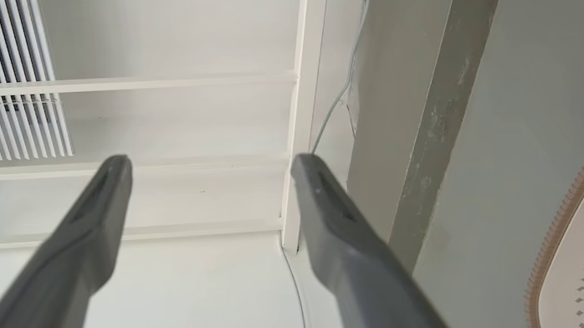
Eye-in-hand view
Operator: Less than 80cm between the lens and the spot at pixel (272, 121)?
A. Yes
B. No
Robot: B
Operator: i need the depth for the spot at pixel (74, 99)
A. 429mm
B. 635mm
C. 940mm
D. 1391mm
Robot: C
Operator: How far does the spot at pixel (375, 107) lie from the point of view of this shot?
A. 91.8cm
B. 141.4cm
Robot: A
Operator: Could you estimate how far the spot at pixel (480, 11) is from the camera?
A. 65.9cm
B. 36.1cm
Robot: A
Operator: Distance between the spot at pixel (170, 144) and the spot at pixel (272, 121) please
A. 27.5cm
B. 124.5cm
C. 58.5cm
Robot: A
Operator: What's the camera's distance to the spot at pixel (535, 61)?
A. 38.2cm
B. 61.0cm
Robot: B
